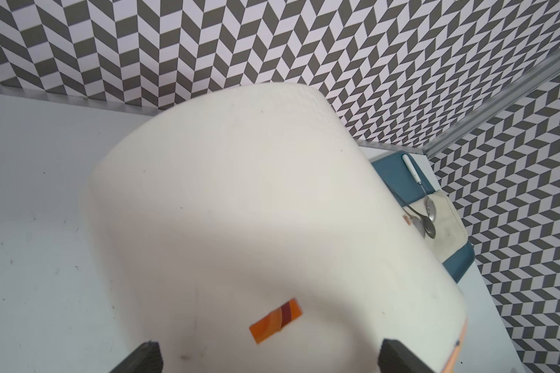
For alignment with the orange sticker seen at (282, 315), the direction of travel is right.
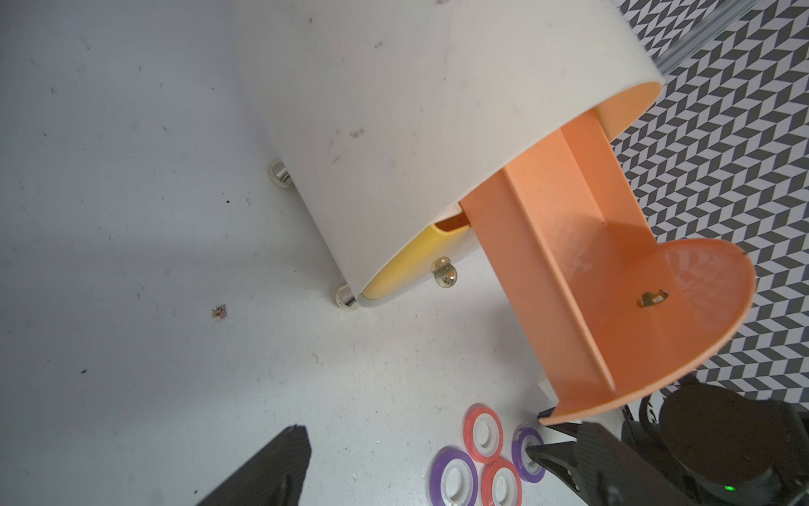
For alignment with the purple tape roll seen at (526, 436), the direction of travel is right.
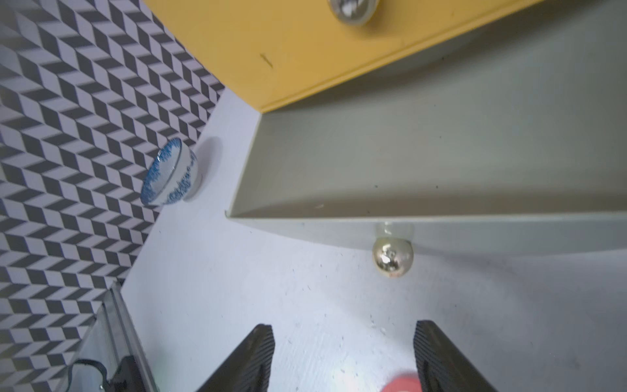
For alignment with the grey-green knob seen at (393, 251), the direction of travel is right.
